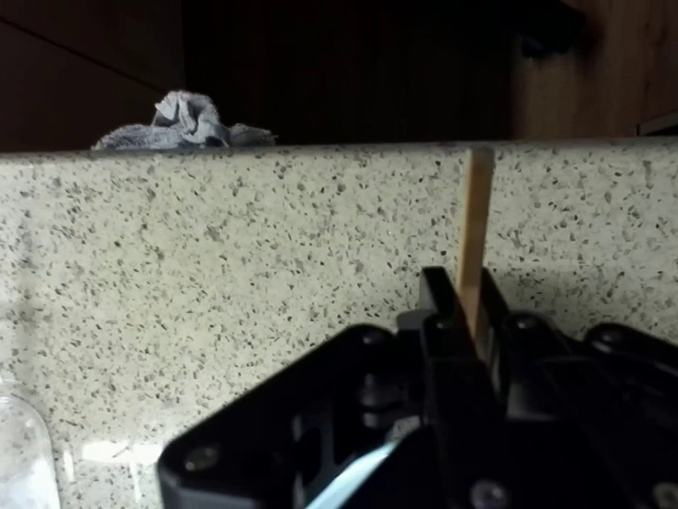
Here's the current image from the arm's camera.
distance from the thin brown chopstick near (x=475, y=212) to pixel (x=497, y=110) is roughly forty inches
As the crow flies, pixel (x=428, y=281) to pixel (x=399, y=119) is thirty-nine inches.
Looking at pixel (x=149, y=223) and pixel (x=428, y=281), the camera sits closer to pixel (x=428, y=281).
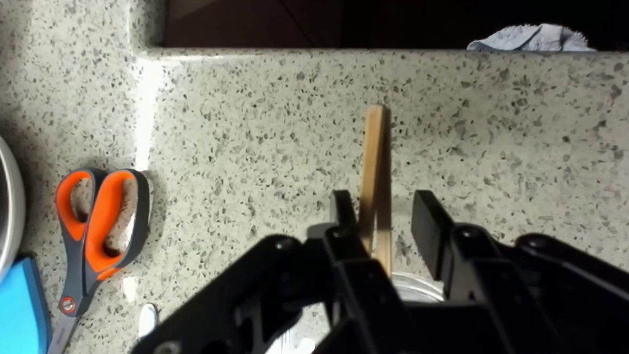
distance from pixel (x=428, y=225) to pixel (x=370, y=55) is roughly five inches
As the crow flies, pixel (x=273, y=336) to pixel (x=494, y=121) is seven inches.
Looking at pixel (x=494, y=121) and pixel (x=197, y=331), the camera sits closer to pixel (x=197, y=331).
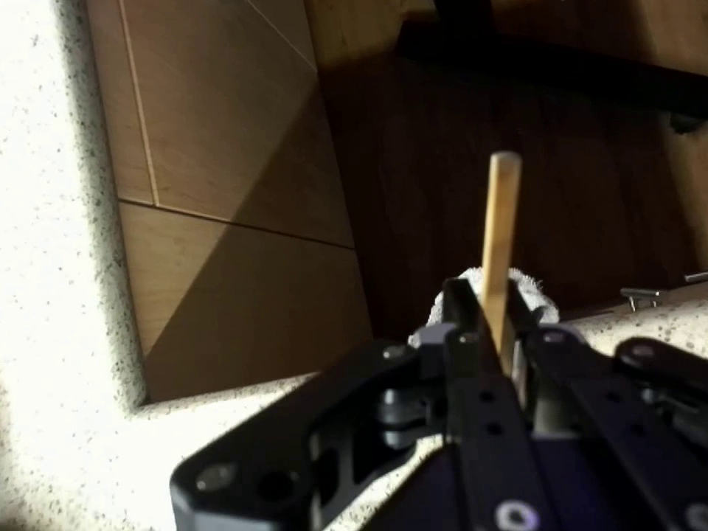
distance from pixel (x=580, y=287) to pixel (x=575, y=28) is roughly twenty-two inches
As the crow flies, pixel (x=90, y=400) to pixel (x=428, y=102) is thirty-nine inches.
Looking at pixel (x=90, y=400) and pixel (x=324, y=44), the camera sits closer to pixel (x=90, y=400).
